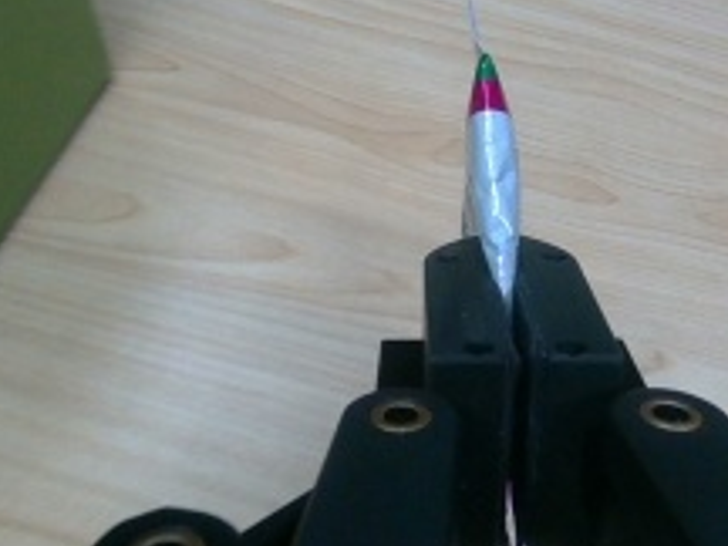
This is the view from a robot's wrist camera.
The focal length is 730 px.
1. Quick one: the point at (x=109, y=318) nearer the lens than the point at (x=517, y=89)? Write 1 for yes and 0 for no.
1
2. I wonder if the point at (x=517, y=284) is further away from the camera than the point at (x=625, y=203). Write 1 for yes and 0 for no.
0
3. Depth estimate for the point at (x=702, y=21), please. Roughly is fine. Tell me briefly.
306mm, roughly.
4. In this picture, how far from the camera is the point at (x=554, y=143)? Roughly is fine. Answer in a sentence.
Its depth is about 259mm.
5. How far apart are the point at (x=517, y=284) and the point at (x=517, y=89) in real space, point to point? Roughly is fine. Answer in a sentence.
It's about 195mm.
